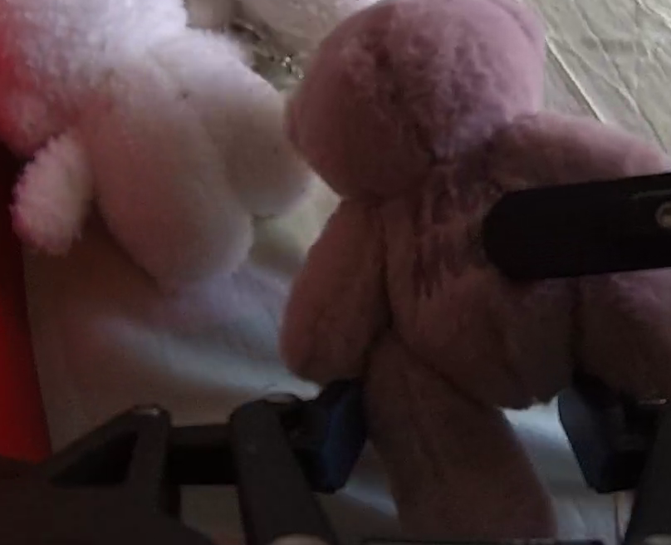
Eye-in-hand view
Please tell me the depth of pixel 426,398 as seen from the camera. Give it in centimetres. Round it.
13 cm

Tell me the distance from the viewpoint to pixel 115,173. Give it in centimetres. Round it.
17 cm

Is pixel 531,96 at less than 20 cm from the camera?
yes

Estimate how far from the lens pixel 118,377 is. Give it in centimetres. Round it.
18 cm

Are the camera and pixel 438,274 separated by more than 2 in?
yes

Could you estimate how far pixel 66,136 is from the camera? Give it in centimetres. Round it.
16 cm

